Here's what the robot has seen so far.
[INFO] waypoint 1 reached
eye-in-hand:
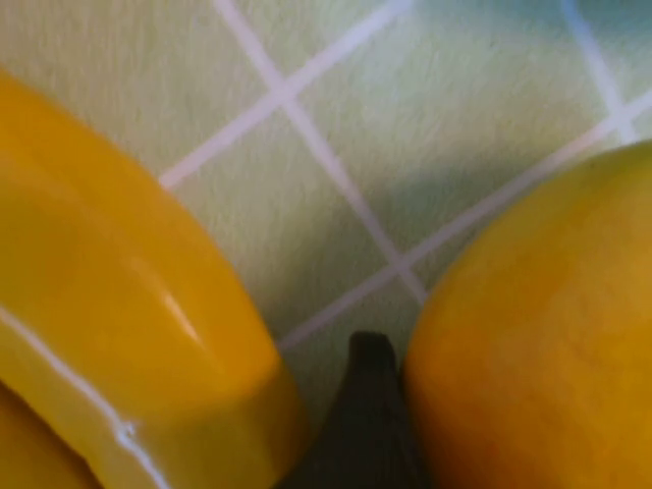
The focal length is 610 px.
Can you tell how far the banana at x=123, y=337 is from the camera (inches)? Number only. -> 3.6
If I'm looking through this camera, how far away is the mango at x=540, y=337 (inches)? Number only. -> 3.0
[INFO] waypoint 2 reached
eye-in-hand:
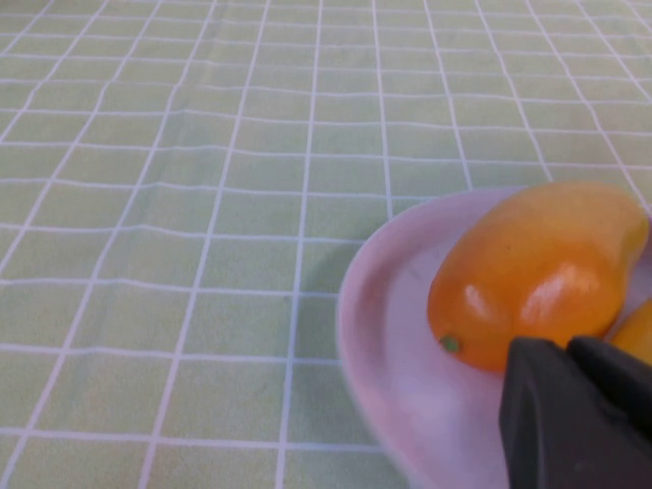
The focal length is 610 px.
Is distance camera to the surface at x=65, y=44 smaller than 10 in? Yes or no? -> no
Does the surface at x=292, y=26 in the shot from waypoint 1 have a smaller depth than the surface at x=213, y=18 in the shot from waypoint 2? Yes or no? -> yes
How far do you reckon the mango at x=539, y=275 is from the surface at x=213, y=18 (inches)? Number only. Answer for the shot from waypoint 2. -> 16.1
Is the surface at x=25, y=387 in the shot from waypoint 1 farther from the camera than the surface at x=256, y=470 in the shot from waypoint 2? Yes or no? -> no
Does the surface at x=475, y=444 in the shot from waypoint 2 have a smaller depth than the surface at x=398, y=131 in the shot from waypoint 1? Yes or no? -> no
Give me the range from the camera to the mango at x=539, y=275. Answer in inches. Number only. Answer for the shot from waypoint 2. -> 8.7
